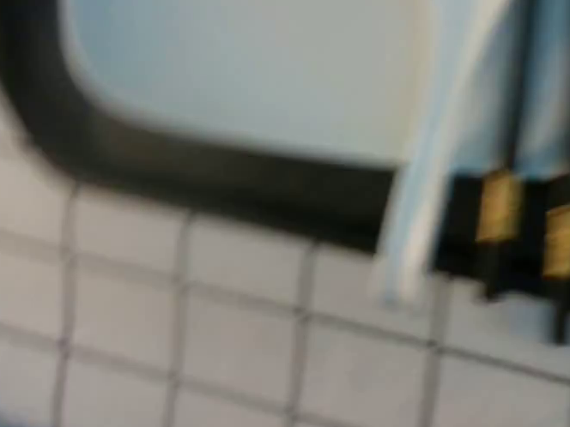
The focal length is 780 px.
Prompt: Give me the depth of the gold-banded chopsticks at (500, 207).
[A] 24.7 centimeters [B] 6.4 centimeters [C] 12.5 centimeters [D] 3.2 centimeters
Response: A

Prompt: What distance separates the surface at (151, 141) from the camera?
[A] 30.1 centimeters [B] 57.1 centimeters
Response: A

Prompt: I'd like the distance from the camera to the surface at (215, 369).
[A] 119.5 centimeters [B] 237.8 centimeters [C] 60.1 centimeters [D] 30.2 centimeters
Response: D

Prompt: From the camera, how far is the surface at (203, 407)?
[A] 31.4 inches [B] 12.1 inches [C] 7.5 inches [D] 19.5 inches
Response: B

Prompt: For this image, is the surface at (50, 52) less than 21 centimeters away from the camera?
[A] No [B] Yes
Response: A

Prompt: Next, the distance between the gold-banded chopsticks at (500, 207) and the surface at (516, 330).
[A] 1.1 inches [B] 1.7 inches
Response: B

